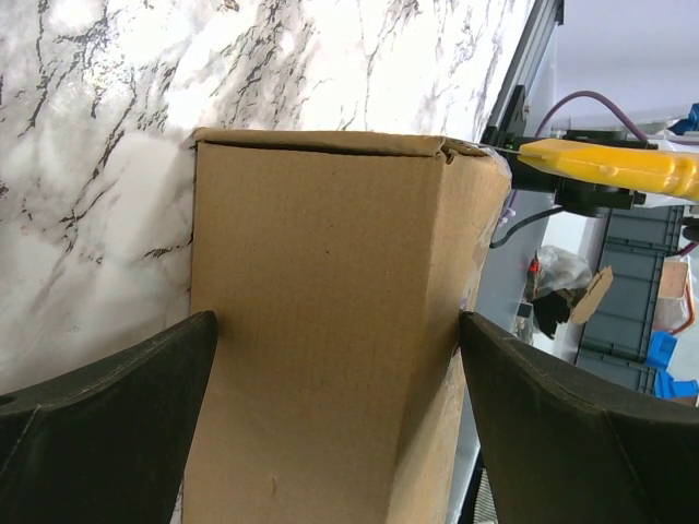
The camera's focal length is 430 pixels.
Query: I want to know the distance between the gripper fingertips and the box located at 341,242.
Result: 0.040 m.
